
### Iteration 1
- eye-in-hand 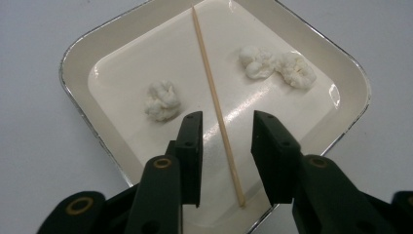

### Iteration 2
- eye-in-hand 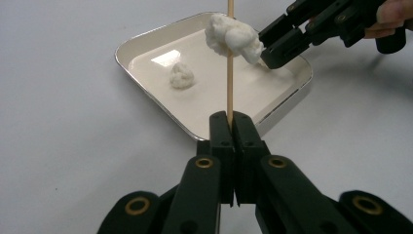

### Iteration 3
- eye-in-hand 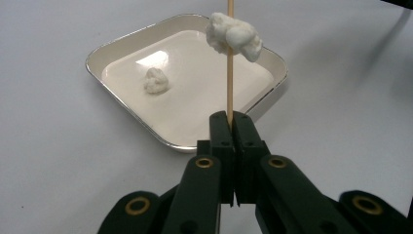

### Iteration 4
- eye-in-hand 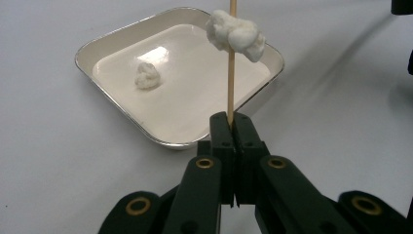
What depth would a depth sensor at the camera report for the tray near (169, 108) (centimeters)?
Around 17.6 centimeters.
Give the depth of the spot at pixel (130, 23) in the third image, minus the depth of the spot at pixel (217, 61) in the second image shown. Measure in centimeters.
4.4 centimeters.
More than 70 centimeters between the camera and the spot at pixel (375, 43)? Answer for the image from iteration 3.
No.
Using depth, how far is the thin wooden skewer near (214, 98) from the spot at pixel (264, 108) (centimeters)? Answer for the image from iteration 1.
Around 3.3 centimeters.
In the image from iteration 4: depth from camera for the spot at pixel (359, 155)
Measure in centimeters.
Around 16.0 centimeters.
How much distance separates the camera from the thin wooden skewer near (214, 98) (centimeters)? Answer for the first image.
Around 13.8 centimeters.
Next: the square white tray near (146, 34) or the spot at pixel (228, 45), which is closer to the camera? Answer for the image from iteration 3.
The spot at pixel (228, 45).
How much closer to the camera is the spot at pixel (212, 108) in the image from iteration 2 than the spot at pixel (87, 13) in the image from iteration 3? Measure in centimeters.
9.3 centimeters.
